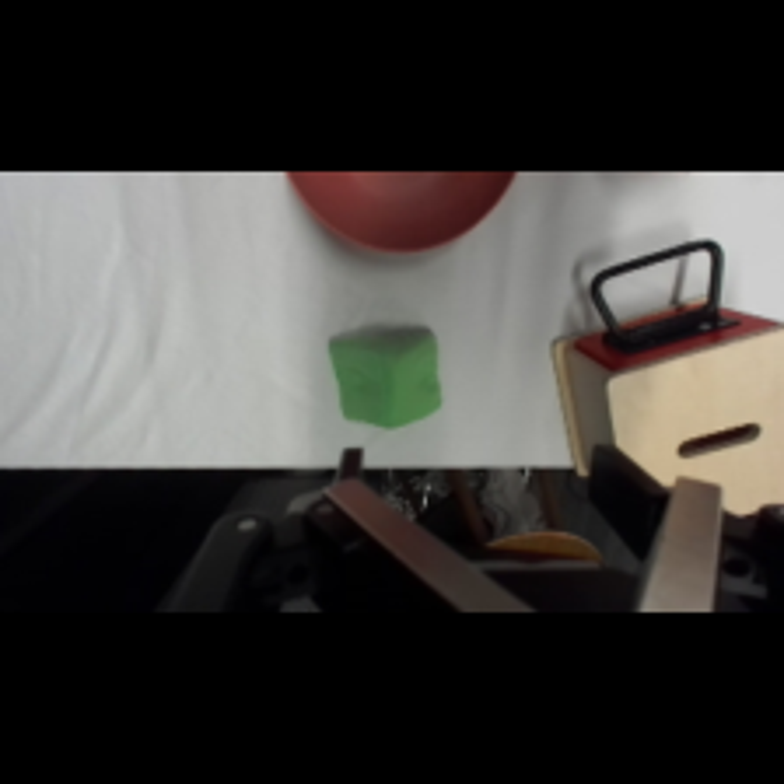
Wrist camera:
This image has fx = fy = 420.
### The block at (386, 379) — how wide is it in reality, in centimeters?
8.9 cm

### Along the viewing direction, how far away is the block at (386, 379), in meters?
0.370 m

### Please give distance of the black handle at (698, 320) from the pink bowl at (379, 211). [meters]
0.267 m

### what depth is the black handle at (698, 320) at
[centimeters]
33.5 cm

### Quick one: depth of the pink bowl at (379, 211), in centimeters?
33.9 cm

